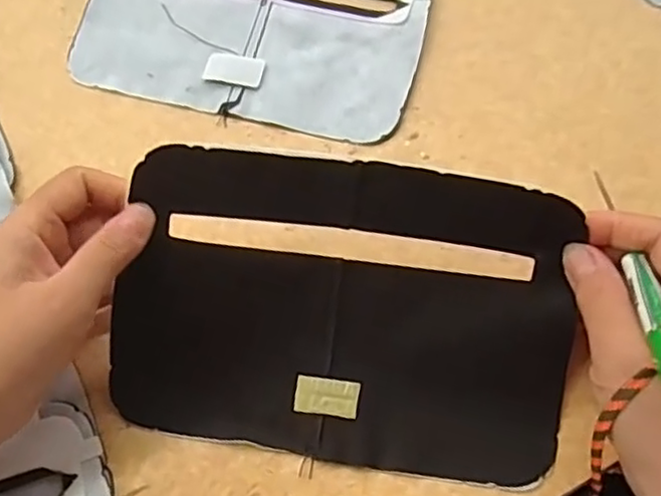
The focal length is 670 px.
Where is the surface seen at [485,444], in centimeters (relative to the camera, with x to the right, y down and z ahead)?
(6.5, 8.2, 29.0)

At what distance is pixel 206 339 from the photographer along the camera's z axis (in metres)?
0.30

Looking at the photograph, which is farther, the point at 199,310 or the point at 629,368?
the point at 199,310

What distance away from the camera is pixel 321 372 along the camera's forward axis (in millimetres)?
301

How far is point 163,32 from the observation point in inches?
14.97

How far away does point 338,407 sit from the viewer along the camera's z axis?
296mm

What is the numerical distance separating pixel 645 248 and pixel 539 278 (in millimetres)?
42

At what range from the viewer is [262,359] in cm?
30.0

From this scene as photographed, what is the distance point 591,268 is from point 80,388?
0.23 metres

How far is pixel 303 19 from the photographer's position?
1.255 feet

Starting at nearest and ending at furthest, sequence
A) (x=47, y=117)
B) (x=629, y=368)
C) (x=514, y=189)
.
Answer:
1. (x=629, y=368)
2. (x=514, y=189)
3. (x=47, y=117)

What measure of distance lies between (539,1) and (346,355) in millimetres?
236

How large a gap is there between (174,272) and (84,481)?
97 mm

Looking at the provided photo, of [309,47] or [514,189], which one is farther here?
[309,47]

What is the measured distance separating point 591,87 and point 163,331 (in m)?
0.26

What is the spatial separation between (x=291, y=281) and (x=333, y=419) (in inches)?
2.47

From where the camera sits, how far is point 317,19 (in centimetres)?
38.3

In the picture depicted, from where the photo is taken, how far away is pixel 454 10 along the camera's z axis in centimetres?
38.6

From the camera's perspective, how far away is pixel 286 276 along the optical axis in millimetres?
301

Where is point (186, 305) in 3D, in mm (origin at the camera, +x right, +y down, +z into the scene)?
(-65, 26, 298)

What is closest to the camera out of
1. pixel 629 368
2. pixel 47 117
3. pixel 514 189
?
pixel 629 368

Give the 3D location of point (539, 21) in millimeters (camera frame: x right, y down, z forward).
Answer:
(116, -127, 385)

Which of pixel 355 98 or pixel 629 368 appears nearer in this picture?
pixel 629 368
